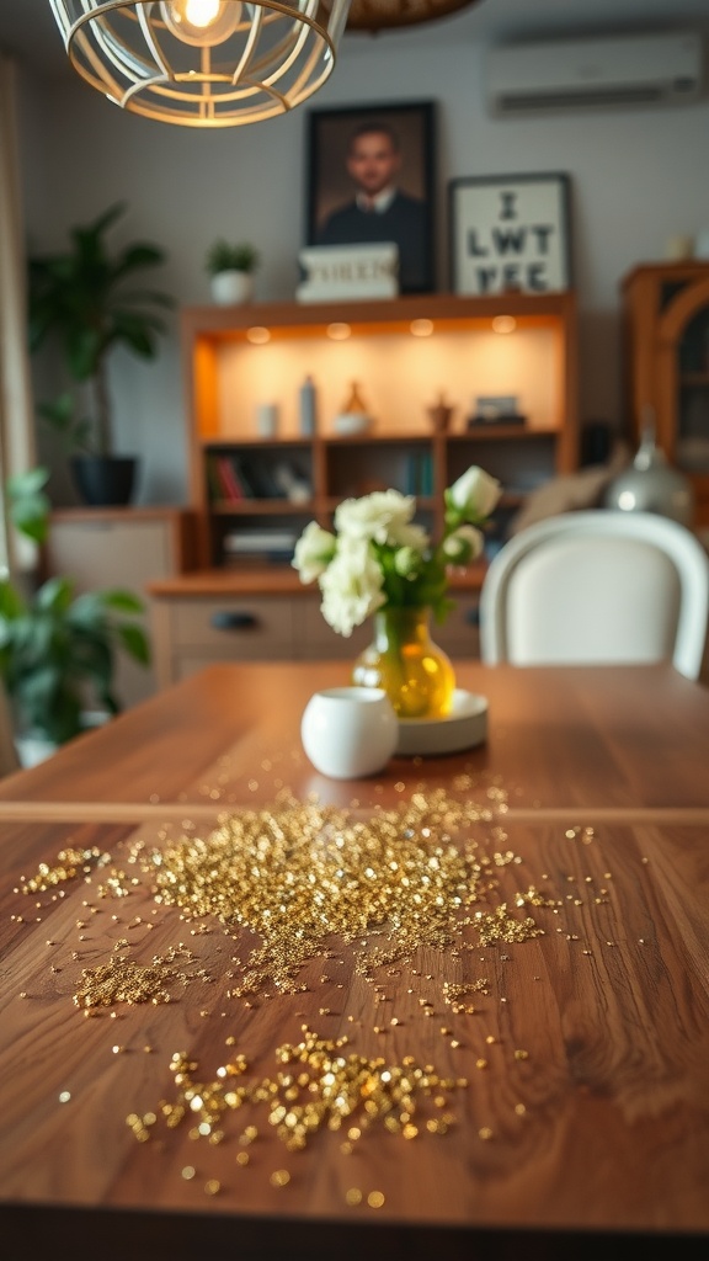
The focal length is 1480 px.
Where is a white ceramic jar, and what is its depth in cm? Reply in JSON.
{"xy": [350, 732], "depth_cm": 179.6}
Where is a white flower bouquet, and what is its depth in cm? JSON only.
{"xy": [394, 552], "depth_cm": 188.6}
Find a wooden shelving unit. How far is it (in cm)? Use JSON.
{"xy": [390, 390], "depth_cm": 403.9}
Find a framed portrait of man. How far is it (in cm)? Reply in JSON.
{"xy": [373, 185], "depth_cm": 397.1}
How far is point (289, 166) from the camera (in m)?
4.04
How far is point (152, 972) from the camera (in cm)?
141.9
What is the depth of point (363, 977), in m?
1.41
